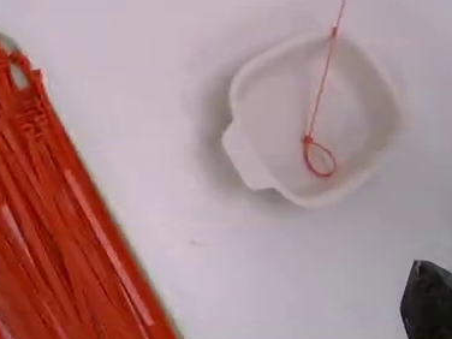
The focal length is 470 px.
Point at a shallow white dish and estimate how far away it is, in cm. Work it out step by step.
Pixel: (273, 90)
Edge pixels: (265, 51), (354, 189)
Span in the image = √((354 - 265)² + (189 - 51)²) = 164 px
Actual span ≈ 15.2 cm
Distance = focal length · actual span / span in the image = 470 · 15.2 / 164 = 43.6 cm
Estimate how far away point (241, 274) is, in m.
0.400
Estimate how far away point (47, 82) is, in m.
0.397
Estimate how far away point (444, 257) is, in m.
0.483
